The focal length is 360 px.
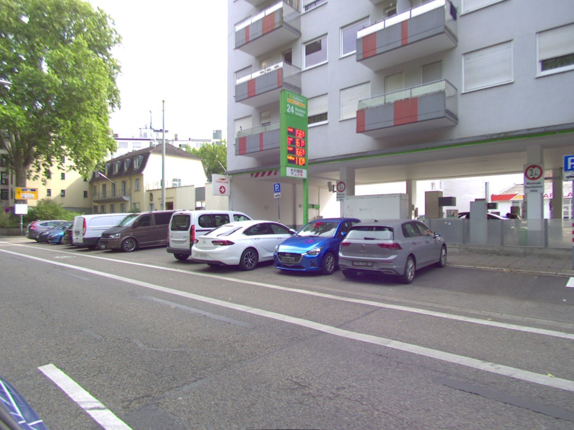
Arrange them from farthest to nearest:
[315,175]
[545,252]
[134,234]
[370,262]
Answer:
[315,175]
[134,234]
[545,252]
[370,262]

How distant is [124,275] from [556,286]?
10626mm

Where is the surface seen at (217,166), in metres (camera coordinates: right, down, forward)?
(-11.56, -7.85, 59.60)

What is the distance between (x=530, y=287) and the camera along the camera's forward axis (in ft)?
24.5

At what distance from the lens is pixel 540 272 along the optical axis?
904 centimetres

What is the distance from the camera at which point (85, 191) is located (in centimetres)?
5990

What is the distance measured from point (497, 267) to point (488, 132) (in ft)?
16.3

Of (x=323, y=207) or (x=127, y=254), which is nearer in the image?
(x=127, y=254)

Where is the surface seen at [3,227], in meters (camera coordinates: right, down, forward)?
(-31.50, 1.35, 40.04)

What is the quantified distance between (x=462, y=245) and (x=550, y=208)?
4136 cm

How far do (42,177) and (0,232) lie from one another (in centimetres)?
1154

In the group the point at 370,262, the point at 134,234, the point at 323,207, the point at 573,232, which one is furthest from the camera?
the point at 323,207

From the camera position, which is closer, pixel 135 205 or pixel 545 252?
pixel 545 252

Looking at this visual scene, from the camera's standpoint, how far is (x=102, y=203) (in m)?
55.5

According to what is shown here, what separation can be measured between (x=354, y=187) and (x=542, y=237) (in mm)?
8301

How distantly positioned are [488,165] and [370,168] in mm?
5553

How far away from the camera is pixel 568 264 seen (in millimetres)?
9887

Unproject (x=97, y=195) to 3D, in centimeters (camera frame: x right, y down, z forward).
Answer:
(-3109, -317, 5885)

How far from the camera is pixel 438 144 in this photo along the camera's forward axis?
12.9m

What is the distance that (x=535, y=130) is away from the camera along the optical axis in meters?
11.0

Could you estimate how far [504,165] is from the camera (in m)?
17.1

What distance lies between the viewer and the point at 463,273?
30.5ft
